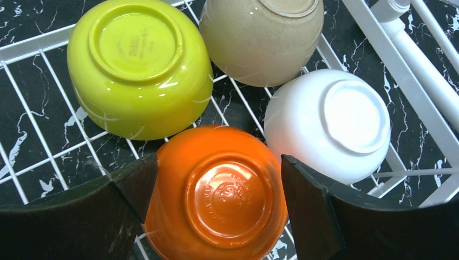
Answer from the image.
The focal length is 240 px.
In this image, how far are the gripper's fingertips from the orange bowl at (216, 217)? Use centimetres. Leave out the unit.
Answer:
3.4
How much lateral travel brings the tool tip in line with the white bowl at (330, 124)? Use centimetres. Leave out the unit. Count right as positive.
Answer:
8.1
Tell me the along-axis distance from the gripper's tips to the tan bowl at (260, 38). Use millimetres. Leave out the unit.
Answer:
90
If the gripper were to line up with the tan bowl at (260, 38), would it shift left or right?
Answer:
right
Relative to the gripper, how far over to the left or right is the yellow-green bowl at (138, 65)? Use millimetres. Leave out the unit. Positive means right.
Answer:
-50
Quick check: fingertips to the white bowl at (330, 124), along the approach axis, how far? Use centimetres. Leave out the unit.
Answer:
2.8
